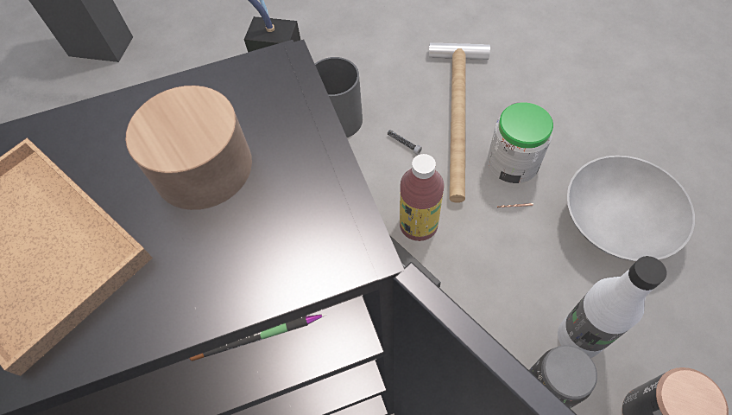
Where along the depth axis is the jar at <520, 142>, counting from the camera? 763 mm.
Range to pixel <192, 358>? 414 mm.
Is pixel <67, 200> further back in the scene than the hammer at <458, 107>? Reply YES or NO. NO.
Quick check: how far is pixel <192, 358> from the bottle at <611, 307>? 438 mm.
